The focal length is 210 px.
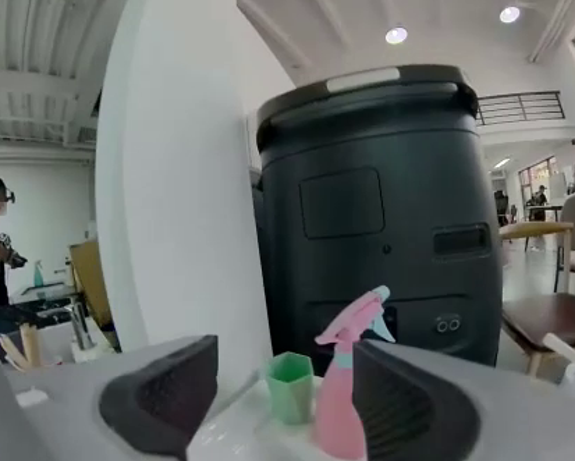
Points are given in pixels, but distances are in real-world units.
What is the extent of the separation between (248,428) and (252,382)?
13.4cm

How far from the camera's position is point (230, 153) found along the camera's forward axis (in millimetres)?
373

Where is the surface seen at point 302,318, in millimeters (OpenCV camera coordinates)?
(35, 197, 449)

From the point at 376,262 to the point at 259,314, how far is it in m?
0.249

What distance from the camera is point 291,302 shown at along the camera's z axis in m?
0.462

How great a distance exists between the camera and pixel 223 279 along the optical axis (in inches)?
13.09

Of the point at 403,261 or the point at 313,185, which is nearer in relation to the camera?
the point at 403,261

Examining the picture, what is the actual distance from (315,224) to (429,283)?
0.814 feet

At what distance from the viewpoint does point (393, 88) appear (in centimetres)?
31.2

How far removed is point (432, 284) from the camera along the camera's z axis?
0.347 m

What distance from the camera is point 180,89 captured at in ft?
0.921

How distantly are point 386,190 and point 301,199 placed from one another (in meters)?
0.167

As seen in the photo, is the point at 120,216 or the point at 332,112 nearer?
the point at 120,216

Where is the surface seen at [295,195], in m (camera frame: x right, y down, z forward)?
(0.018, -0.073, 0.436)

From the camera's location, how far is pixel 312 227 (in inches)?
16.63

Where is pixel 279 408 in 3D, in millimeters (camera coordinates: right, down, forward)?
(-10, 252, 242)

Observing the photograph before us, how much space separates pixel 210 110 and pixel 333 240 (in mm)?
333

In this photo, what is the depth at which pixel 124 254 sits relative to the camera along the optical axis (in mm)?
228

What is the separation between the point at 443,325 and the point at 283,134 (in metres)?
0.510

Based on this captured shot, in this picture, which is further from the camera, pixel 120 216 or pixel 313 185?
pixel 313 185

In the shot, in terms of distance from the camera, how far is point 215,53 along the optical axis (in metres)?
0.345
